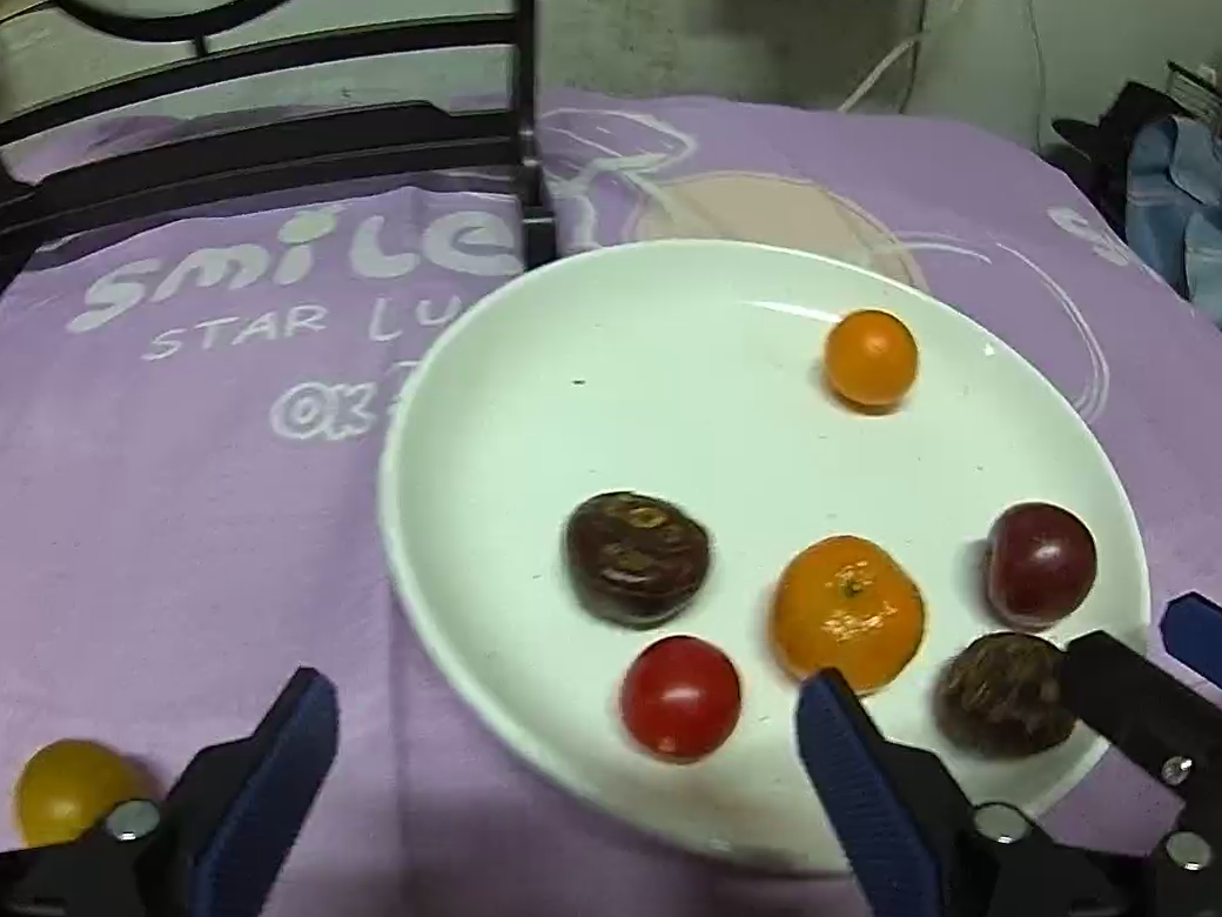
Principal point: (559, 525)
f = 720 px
<question>Locate the mandarin in 3D relative to the camera. Output x, y, z in centimeters, where the axes are x right, y up, z forward.</question>
<answer>(7.2, -3.2, 17.0)</answer>
<question>Give the purple plum's coordinates in the camera frame, in centimeters, with axes x right, y up, z forward.</question>
<answer>(14.1, -2.4, 17.8)</answer>
